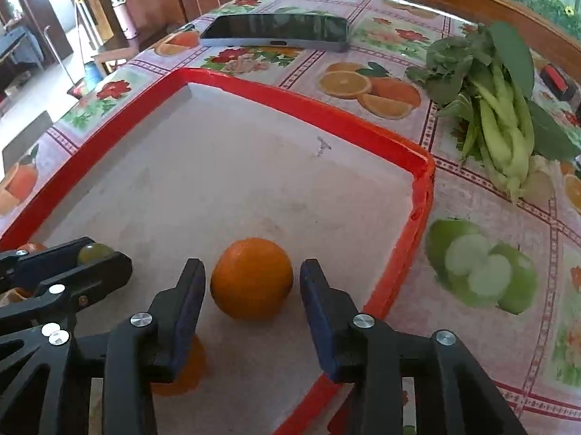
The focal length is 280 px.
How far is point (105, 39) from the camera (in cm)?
162.3
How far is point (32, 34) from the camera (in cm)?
227.4
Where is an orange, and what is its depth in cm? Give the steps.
Location: (252, 274)
Edge pixels: (218, 262), (286, 297)
Size in pixels = √((286 − 218)² + (297 − 262)²) = 76 px
Physical size ≈ 3.2 cm
Depth = focal length × physical size ÷ size in pixels = 280 × 3.2 ÷ 76 = 11.8 cm
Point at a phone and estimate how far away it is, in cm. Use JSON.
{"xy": [319, 32], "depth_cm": 25.9}
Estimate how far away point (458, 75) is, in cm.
16.1
